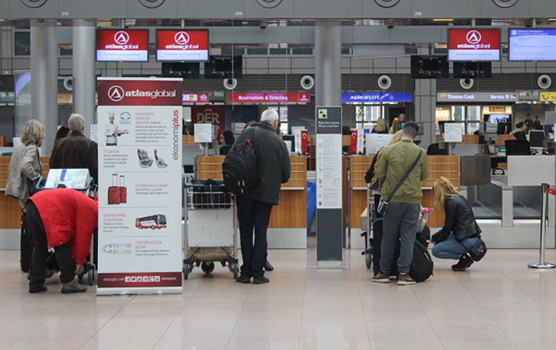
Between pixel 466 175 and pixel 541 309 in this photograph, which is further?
pixel 466 175

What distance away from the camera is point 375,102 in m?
26.1

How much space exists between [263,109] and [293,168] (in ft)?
60.9

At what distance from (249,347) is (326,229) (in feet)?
11.7

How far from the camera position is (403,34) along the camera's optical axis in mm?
18875

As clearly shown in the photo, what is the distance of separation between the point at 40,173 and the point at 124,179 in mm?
1749

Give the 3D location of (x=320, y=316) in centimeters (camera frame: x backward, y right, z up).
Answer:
(-607, 32, -109)

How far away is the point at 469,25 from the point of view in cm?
1031

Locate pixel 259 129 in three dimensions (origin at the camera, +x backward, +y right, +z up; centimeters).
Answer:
(-773, -18, 44)

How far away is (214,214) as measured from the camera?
793cm

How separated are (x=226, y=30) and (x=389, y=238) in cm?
1177

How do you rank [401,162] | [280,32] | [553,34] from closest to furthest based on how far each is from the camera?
[401,162] < [553,34] < [280,32]

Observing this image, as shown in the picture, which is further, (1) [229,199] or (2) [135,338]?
(1) [229,199]

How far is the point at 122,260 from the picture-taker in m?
6.95

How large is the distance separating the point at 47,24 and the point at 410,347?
6.89m

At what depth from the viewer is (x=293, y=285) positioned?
7523mm

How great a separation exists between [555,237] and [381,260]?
12.1 ft

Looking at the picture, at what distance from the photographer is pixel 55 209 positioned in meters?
6.91

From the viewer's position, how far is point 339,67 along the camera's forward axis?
1579 centimetres

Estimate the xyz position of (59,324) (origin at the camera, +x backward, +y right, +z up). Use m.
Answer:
(-5.82, -1.60, -1.10)

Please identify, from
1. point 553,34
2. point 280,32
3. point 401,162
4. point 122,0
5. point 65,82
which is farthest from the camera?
point 65,82

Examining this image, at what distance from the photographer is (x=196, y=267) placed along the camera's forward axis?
877cm

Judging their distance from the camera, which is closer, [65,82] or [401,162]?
[401,162]
